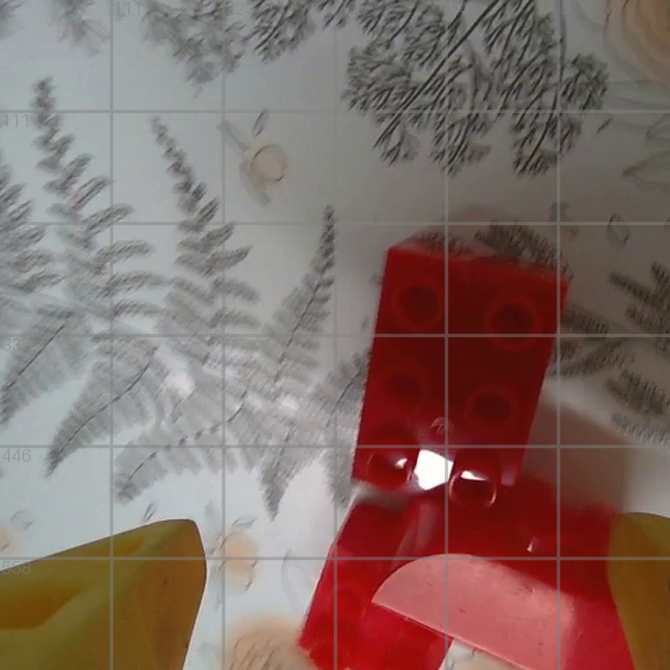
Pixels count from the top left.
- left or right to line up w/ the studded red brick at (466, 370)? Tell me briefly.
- The studded red brick at (466, 370)? right.
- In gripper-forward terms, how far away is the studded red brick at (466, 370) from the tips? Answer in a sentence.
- That'd be 16 mm.
